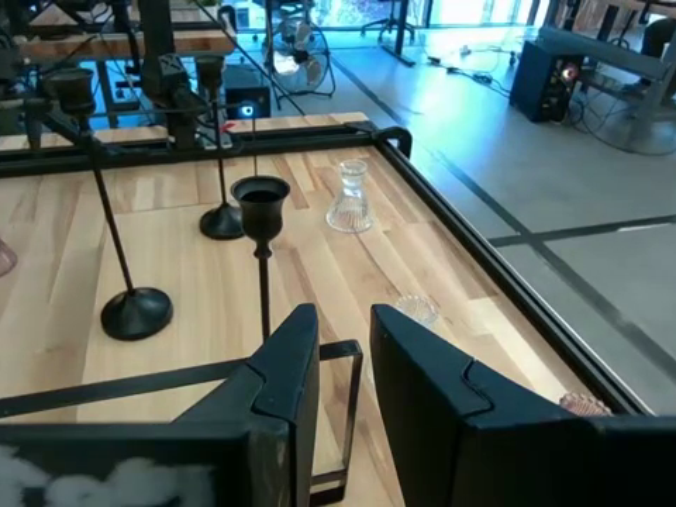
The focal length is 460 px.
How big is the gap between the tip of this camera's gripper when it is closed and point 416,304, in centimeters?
45.4

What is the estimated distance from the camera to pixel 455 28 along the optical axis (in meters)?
5.325

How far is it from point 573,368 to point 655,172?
314.9 cm

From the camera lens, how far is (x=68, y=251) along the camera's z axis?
0.596m

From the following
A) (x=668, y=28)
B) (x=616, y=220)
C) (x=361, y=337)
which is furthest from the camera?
(x=668, y=28)

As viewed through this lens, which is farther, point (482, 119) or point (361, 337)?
point (482, 119)

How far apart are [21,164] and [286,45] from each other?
3.402m

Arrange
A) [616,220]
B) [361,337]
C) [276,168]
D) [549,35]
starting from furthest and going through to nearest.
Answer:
1. [549,35]
2. [616,220]
3. [276,168]
4. [361,337]

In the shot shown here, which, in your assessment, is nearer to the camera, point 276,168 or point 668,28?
point 276,168

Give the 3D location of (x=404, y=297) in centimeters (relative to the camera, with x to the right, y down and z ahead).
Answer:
(7.9, 5.3, 56.2)

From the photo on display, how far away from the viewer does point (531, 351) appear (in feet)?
1.673

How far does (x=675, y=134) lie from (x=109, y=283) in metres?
4.242

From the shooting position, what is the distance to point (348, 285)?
57.6cm

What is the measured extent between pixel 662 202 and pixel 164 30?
114.95 inches

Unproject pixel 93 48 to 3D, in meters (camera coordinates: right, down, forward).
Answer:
(-0.875, -0.734, 1.592)

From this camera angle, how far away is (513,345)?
0.514m

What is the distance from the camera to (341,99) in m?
3.835

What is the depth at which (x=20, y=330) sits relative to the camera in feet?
1.567

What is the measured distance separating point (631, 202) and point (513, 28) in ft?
11.422

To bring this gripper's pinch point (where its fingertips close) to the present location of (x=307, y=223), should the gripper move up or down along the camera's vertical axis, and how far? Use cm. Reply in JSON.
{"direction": "up", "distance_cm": 6.4}

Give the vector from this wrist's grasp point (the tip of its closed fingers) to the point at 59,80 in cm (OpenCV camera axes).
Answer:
(-19.6, -13.9, 19.7)

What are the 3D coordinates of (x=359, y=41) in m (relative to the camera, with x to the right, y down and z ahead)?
(0.245, -2.451, 5.375)

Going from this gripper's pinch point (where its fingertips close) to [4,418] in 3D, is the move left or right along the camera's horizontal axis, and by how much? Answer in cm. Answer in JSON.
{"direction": "left", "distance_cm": 16.4}

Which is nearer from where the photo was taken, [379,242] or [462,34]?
[379,242]

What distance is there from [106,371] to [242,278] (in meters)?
0.167

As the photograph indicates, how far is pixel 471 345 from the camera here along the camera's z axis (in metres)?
0.509

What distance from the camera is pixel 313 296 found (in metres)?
0.555
